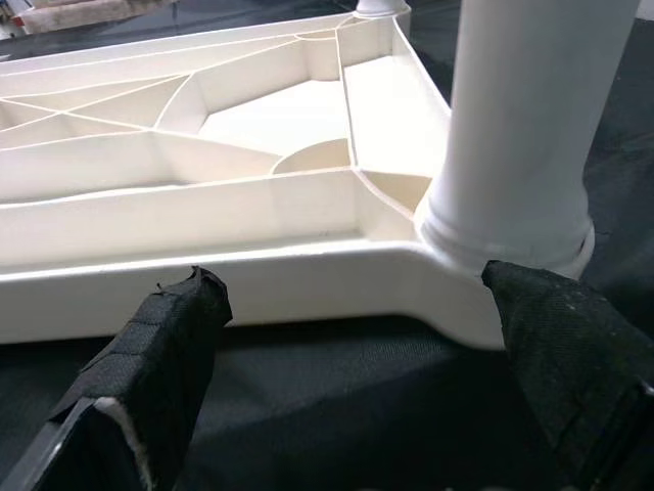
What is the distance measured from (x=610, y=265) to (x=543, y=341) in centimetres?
8.0

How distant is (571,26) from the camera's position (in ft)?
0.26

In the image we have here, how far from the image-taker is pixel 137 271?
0.407ft

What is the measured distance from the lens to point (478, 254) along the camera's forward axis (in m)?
0.12

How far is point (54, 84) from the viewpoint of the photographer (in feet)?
1.15

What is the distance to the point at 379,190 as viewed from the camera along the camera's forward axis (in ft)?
0.51

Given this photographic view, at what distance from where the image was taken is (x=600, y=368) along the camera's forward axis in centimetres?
6.5

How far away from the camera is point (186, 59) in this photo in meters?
0.34

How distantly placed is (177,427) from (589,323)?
0.07 metres

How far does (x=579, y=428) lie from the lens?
68mm

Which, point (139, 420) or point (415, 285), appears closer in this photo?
point (139, 420)

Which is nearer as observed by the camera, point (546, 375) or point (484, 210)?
point (546, 375)

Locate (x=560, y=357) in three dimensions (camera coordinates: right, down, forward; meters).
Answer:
(0.042, 0.020, 0.074)

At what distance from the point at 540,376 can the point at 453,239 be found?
0.05 m

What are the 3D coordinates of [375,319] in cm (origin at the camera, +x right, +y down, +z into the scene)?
(1.5, 2.5, 14.1)

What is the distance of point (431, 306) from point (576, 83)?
2.81 inches

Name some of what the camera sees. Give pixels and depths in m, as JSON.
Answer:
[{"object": "corner socket", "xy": [507, 235], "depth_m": 0.111}]

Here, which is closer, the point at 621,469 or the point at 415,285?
the point at 621,469
